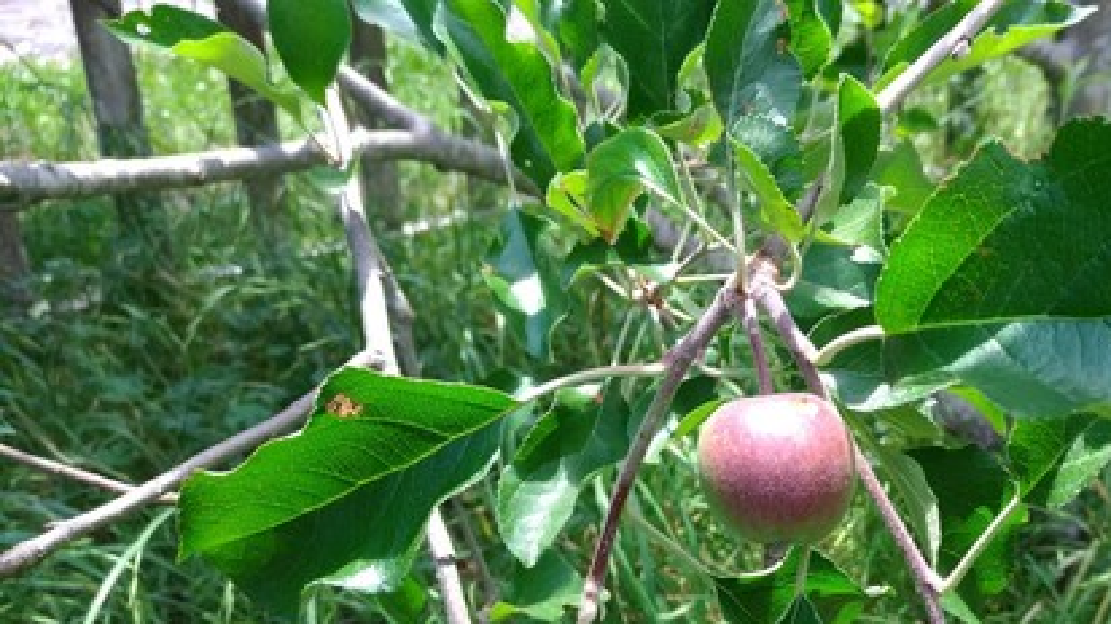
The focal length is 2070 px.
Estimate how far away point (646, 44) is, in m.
0.407
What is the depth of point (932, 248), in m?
0.312
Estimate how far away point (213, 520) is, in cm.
33.4
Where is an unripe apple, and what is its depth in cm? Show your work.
Position in the image: (778, 466)
Opposite edges: (700, 429), (848, 504)
Size in the image = sqrt((848 - 700)**2 + (504 - 429)**2) = 166 px
True size ~ 2.6 cm
Distance from the camera = focal length * true size / size in the image = 2070 * 2.6 / 166 = 32.4 cm
